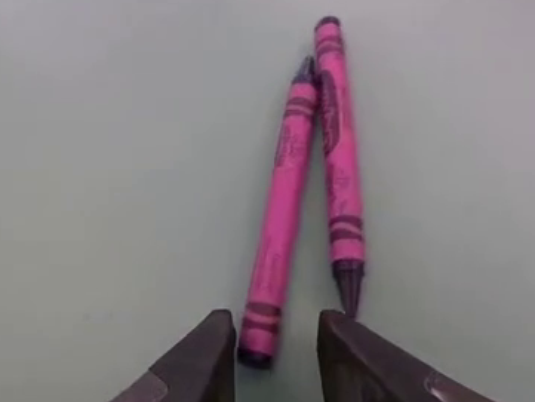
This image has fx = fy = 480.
Operator: how to center the jaws on the pink crayon located at x=294, y=147? left or right, up or down, how much
Robot: 6 mm to the right / 38 mm up
Operator: How far from the camera would you say the pink crayon located at x=294, y=147 is?
Robot: 127 mm
